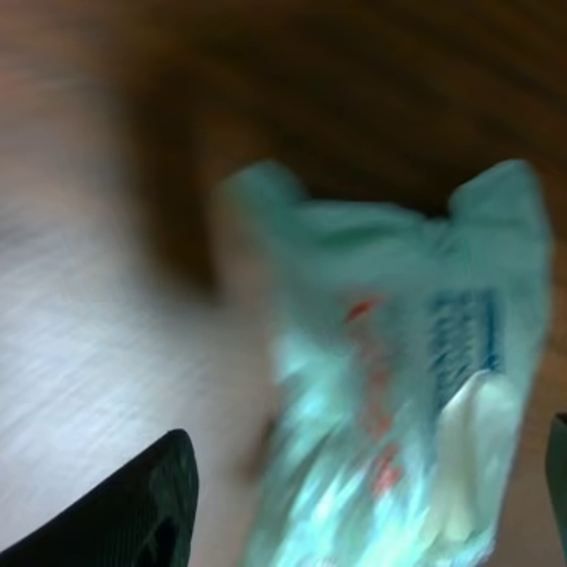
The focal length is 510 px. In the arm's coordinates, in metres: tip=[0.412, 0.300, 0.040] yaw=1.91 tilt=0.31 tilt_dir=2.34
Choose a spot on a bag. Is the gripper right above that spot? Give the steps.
Bag: at (416, 301)
Spot straight below the gripper: (316, 376)
Gap right in the picture ≈ 0.027 m
Gap up in the picture ≈ 0.018 m
Picture right, in the arm's axes = (cos(yaw), sin(yaw)) = (cos(1.91), sin(1.91)) = (-0.333, 0.943)
Picture up, in the arm's axes = (-sin(yaw), cos(yaw)) = (-0.943, -0.333)
Move = gap right · picture right + gap up · picture up = 0.027 · (-0.333, 0.943) + 0.018 · (-0.943, -0.333) = (-0.026, 0.019) m
Goal = tip + move = (0.412, 0.300) + (-0.026, 0.019) = (0.386, 0.319) m
Distance to move = √((-0.026)² + 0.019²) = 0.032 m
Lined up (within 0.02 m)? 0.032 ≥ 0.02, so no
